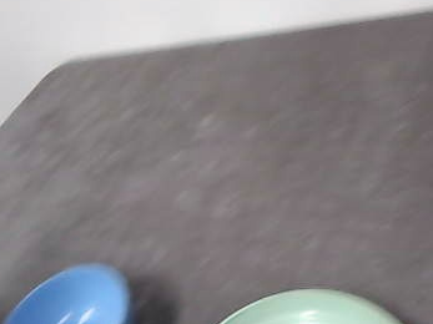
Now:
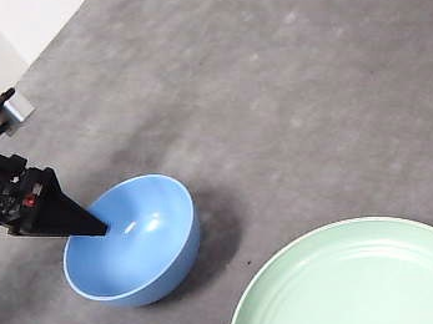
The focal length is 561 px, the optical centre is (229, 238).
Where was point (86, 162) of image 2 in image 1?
[16, 262]
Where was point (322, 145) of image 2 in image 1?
[245, 230]
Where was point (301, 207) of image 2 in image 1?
[230, 288]
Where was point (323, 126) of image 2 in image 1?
[245, 213]
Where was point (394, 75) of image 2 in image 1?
[304, 166]
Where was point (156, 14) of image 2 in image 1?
[82, 122]
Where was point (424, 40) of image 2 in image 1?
[326, 135]
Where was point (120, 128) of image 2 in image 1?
[50, 228]
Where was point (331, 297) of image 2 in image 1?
out of view
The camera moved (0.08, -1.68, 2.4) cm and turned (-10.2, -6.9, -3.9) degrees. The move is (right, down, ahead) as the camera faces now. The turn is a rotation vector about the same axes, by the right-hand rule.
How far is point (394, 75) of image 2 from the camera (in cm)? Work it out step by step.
Same point in image 1: (304, 166)
Lens distortion: small
Without the rotation = (304, 166) rotated by (10.2, 6.9, 3.9) degrees = (387, 66)
Disparity in y = 66 - 75 = -9 px, too small to triangulate
Depth by eye ~ 55.2 cm
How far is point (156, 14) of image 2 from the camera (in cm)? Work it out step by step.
Same point in image 1: (82, 122)
Lens distortion: small
Without the rotation = (82, 122) rotated by (10.2, 6.9, 3.9) degrees = (158, 9)
Disparity in y = 9 - 14 = -5 px, too small to triangulate
Depth by eye ~ 81.2 cm
